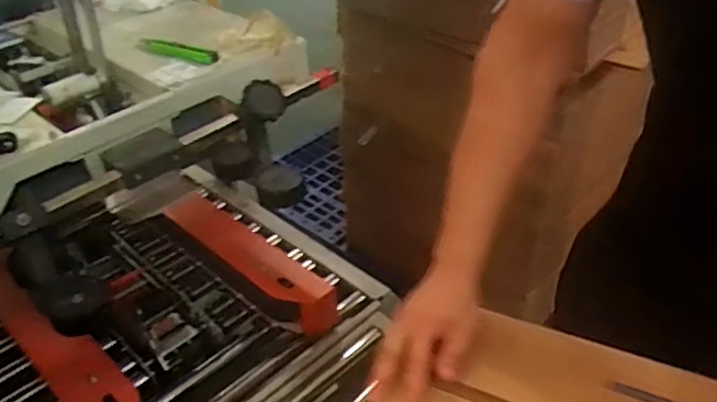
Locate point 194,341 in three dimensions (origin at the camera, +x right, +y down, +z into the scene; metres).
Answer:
(-0.298, 0.255, 1.171)

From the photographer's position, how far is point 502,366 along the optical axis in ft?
2.271

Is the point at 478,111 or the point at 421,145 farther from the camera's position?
the point at 421,145

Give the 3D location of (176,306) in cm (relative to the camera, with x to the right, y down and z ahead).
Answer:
(-34.0, 19.8, 119.9)

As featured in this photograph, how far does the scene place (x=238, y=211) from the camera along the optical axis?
57.13 inches

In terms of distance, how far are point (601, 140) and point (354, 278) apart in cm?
55.6

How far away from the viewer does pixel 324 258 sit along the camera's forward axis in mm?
1294

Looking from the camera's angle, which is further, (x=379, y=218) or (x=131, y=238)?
(x=379, y=218)

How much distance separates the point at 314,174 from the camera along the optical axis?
6.852 ft

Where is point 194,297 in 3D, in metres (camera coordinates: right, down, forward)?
(-0.316, 0.185, 1.239)

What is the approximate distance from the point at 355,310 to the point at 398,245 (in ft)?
2.394

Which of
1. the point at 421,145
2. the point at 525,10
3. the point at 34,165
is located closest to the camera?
the point at 525,10

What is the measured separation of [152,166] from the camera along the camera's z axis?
869mm

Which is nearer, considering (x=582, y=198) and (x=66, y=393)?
(x=66, y=393)

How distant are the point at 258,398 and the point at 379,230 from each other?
0.886 metres

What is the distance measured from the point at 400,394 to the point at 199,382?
0.537m

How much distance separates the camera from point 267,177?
3.356ft

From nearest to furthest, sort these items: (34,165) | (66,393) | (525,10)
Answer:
(525,10) < (34,165) < (66,393)

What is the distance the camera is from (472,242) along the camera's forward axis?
0.711m

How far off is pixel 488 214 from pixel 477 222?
0.016 metres

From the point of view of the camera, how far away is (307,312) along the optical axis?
3.574 ft

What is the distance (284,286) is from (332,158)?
41.97 inches

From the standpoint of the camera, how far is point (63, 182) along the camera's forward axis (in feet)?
2.837
